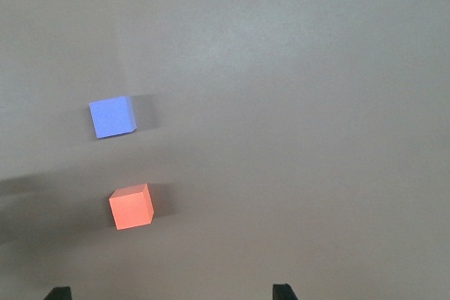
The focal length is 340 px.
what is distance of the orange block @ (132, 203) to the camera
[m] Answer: 0.598
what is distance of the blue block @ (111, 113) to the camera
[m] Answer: 0.561
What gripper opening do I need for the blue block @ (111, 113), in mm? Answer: 67
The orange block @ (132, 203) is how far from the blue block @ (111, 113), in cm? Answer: 15.9
